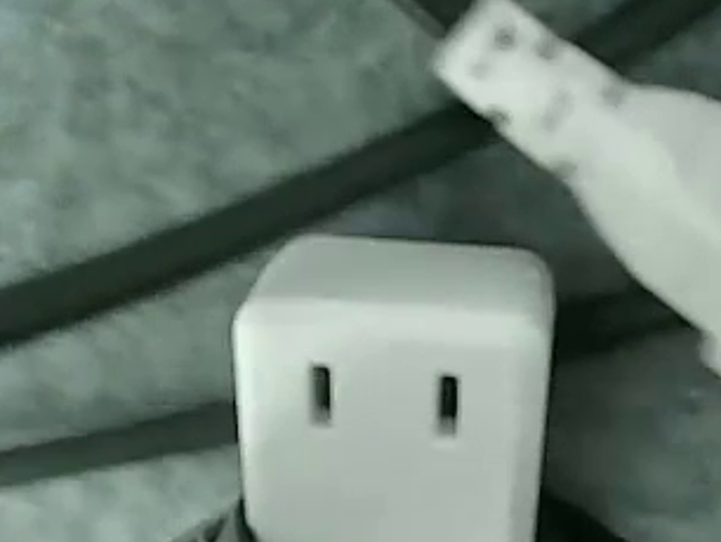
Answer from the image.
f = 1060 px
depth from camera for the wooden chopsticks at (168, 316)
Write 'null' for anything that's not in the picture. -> null
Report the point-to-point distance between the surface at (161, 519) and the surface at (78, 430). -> 0.014 m
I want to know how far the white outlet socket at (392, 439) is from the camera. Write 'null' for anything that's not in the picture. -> 0.096 m
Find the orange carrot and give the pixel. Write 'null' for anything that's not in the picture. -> null
